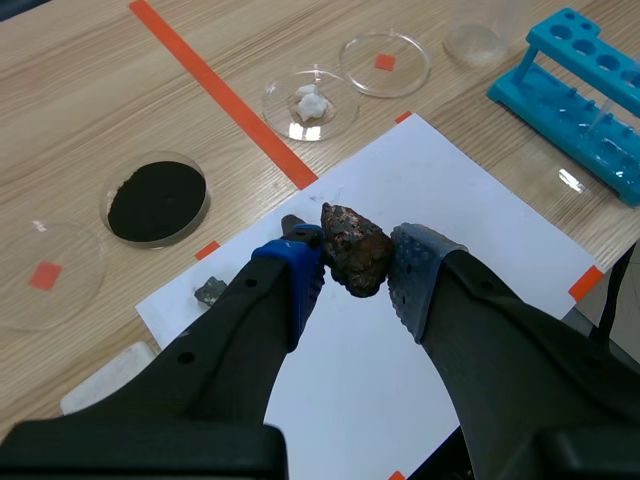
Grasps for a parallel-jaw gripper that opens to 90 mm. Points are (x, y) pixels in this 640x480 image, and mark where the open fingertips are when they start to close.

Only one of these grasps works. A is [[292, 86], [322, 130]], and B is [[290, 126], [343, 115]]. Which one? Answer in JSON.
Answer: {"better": "A", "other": "slips"}

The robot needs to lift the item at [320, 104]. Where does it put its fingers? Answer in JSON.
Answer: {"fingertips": [[282, 114], [334, 98]]}

